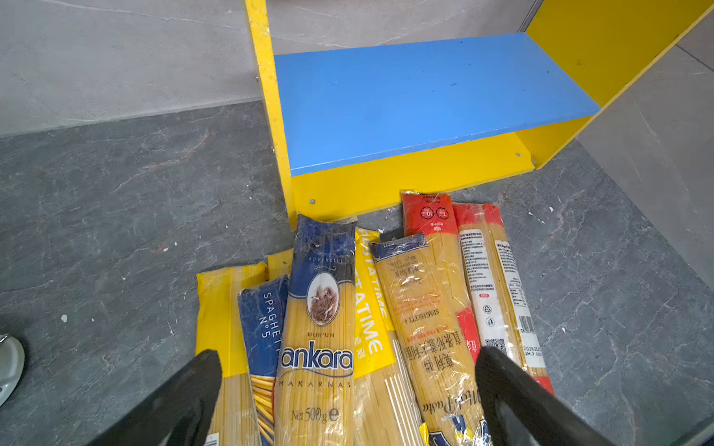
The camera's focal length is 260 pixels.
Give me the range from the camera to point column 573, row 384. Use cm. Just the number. 37.5
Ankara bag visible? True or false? True
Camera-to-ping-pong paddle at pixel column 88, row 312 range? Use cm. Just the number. Ping-pong paddle not found
